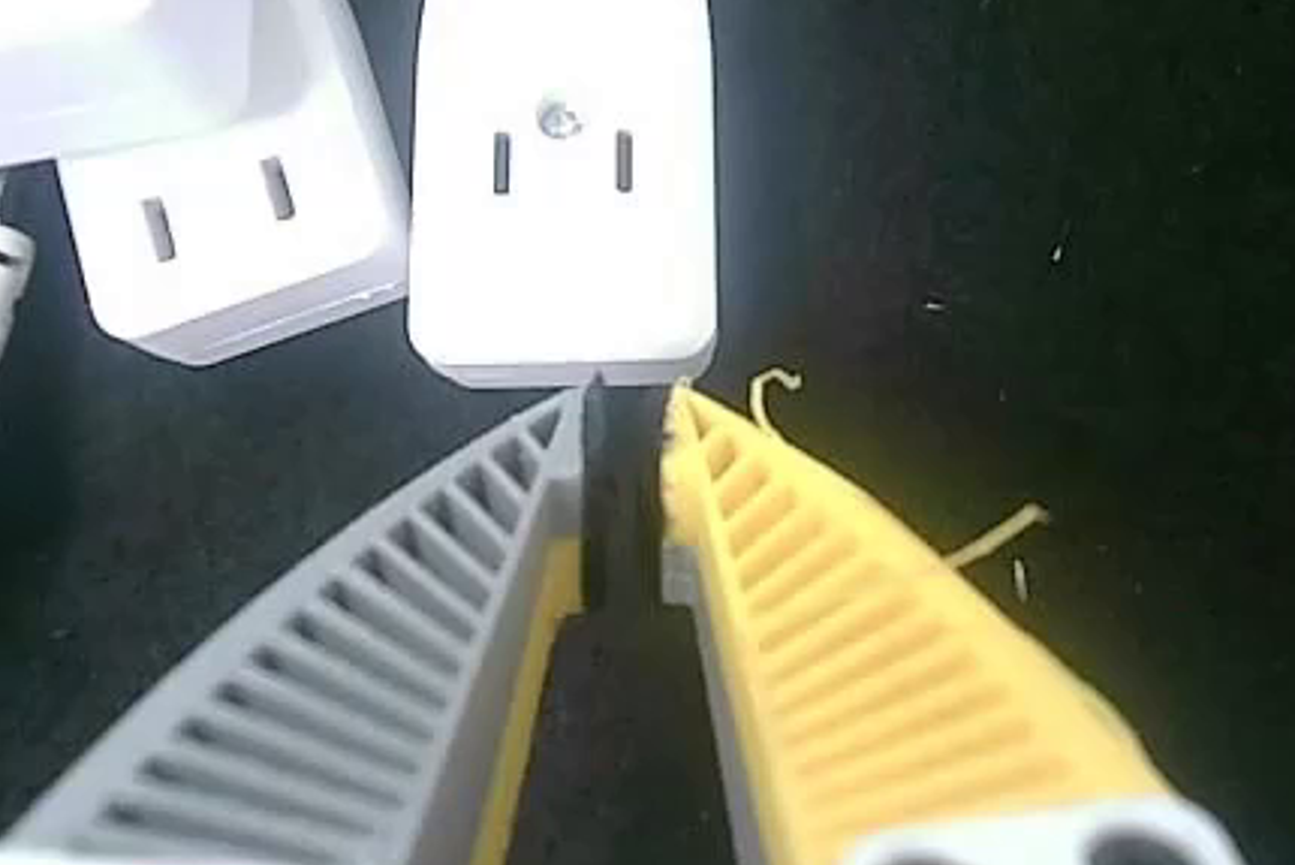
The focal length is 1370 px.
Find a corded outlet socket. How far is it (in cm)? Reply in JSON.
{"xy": [561, 149], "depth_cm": 13.7}
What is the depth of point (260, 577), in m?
0.150
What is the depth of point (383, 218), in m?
0.143
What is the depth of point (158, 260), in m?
0.141
